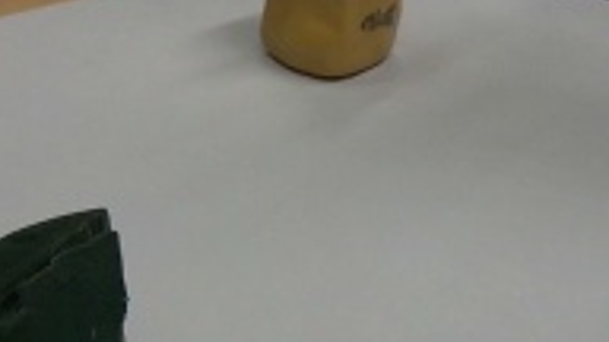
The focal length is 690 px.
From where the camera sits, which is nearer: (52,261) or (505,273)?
(52,261)

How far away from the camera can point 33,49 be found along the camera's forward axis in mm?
402

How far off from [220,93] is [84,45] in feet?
0.298

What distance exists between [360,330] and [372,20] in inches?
8.08

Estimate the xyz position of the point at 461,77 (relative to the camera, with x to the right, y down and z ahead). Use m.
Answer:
(0.096, -0.057, 0.414)

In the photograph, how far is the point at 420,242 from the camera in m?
0.282

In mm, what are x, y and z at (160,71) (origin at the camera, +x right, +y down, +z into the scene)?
(-77, -54, 392)

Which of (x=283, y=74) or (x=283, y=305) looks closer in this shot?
(x=283, y=305)

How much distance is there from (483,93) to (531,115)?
32 millimetres

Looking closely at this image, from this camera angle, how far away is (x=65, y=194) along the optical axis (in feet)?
0.967

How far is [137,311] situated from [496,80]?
267mm

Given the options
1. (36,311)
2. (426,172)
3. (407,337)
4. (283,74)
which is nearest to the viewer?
(36,311)

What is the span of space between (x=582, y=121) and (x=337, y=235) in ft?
0.602

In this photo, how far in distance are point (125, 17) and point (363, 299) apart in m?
0.273

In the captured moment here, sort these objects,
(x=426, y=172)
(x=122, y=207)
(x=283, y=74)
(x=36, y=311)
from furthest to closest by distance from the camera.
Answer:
(x=283, y=74), (x=426, y=172), (x=122, y=207), (x=36, y=311)

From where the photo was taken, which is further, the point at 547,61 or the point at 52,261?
the point at 547,61

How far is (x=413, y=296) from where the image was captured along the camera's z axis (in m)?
0.255

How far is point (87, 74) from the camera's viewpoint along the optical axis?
38.4cm

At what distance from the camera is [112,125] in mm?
342

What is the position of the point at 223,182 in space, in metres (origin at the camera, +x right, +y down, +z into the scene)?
(-0.034, 0.005, 0.310)

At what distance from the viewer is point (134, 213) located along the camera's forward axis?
287mm

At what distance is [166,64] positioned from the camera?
0.398 metres

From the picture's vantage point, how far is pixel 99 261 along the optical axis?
8.5 cm
